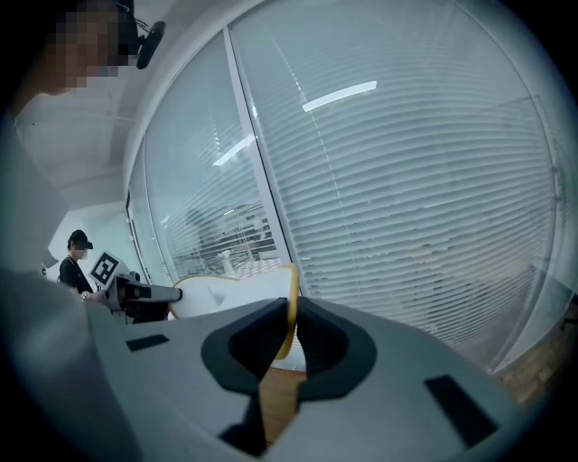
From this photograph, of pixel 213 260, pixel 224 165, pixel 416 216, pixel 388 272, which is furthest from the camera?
pixel 213 260

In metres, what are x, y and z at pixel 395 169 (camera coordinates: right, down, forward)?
(0.233, -0.150, 0.252)

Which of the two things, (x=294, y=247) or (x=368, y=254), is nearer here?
(x=368, y=254)

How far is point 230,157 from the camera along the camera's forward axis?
406 millimetres

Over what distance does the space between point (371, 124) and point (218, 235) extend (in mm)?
623

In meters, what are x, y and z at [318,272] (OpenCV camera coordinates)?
(0.073, 0.114, 0.390)

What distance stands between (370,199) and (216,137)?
56.6cm

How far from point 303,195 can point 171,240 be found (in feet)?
3.05

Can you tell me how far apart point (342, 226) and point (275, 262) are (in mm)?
239

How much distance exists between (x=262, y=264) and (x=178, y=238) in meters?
0.62

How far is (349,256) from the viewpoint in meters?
0.34

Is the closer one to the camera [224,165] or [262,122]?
[262,122]

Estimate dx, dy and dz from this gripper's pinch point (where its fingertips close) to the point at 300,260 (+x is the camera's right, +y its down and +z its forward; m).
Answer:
(0.027, 0.025, 0.293)

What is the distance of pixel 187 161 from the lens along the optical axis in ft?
1.64

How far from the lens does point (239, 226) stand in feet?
1.50

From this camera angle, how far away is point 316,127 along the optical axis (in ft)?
0.96

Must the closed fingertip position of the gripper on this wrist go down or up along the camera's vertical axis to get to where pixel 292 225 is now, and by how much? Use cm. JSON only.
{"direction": "up", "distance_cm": 7.9}

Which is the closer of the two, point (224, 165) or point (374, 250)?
point (374, 250)

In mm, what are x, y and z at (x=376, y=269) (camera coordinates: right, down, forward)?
(219, 93, 324)

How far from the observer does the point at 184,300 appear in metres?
0.19

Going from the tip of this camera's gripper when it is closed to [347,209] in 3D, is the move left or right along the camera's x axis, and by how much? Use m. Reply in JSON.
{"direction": "right", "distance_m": 0.139}

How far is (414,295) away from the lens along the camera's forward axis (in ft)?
0.96

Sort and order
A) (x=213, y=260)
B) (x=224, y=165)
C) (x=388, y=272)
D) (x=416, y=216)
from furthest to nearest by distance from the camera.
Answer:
(x=213, y=260) → (x=224, y=165) → (x=388, y=272) → (x=416, y=216)

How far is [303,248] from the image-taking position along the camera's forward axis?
388mm

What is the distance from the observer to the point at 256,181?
1.286 feet

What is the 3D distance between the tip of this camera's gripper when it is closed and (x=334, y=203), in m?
0.28

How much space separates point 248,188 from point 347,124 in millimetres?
329
